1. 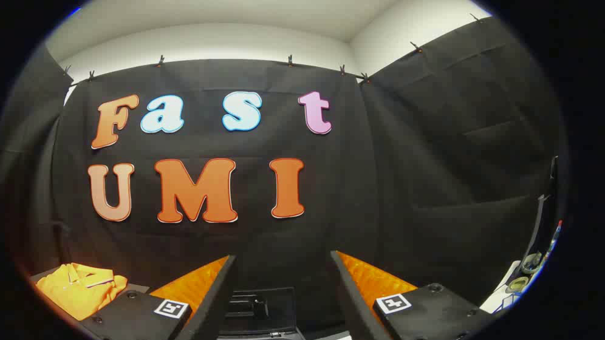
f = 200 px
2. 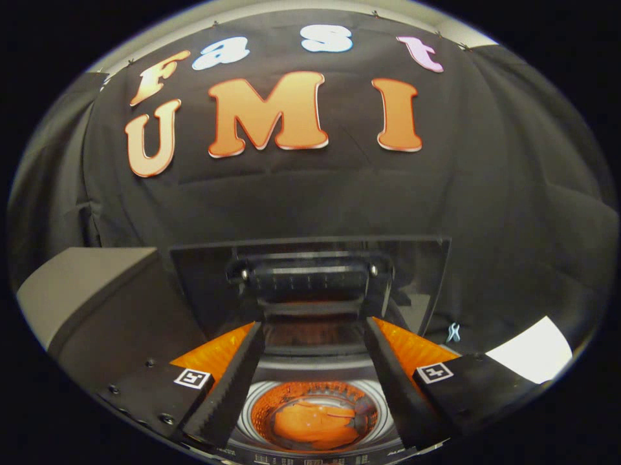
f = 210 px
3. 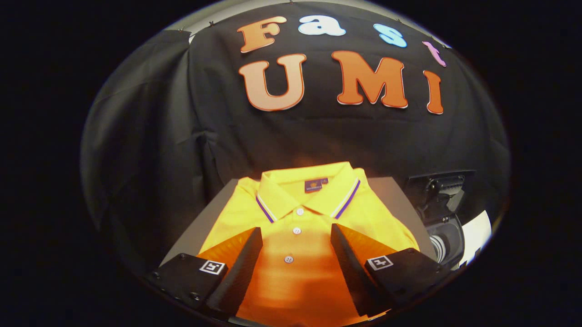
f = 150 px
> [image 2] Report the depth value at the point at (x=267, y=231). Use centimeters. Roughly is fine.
About 69 centimetres.
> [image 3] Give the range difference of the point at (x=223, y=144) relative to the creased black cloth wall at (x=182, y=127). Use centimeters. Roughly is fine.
About 20 centimetres.
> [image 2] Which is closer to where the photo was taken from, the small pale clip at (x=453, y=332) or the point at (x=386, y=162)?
The point at (x=386, y=162).
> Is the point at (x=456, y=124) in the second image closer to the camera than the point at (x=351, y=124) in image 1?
Yes.
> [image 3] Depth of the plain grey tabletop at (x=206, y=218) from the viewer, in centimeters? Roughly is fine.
About 23 centimetres.
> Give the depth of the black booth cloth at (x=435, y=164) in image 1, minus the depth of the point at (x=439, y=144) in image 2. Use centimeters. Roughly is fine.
27 centimetres.
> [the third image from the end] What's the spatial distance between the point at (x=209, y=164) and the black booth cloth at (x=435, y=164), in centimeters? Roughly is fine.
About 110 centimetres.
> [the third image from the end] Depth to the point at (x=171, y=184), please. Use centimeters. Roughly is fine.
About 72 centimetres.
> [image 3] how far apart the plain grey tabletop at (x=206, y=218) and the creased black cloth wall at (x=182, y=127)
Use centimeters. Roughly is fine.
About 52 centimetres.
